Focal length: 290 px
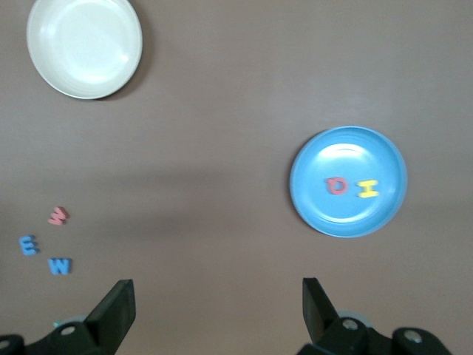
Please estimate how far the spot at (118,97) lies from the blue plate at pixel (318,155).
Roughly 37.8 centimeters.
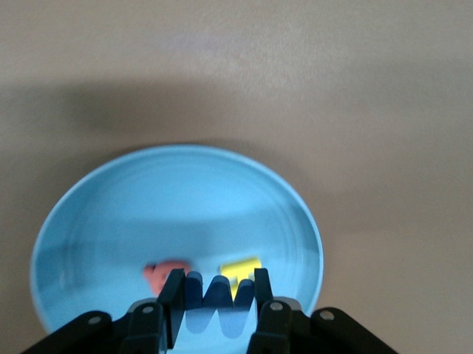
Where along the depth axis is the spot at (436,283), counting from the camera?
That's 26.4 centimeters.
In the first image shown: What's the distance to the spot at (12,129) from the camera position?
Depth: 53.8 centimeters.
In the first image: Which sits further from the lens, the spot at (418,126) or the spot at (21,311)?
The spot at (21,311).
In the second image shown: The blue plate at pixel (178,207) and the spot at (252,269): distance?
I get 7.5 centimeters.
